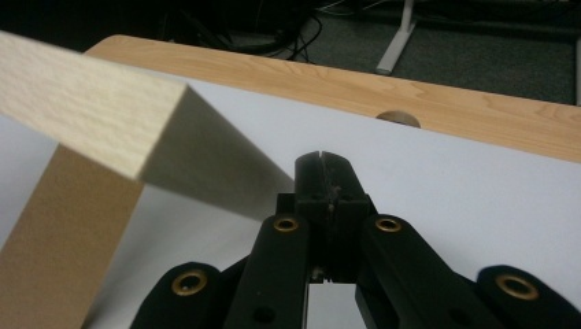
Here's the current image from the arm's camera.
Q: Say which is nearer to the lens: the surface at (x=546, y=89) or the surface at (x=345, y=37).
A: the surface at (x=546, y=89)
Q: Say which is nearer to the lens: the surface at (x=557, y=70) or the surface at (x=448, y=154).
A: the surface at (x=448, y=154)
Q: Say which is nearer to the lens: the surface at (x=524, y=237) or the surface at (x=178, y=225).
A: the surface at (x=524, y=237)
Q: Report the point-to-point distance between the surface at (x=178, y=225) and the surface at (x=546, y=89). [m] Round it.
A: 1.47 m
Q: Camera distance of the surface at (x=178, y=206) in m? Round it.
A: 0.27 m
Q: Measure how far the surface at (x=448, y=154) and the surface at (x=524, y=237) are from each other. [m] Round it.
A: 0.09 m
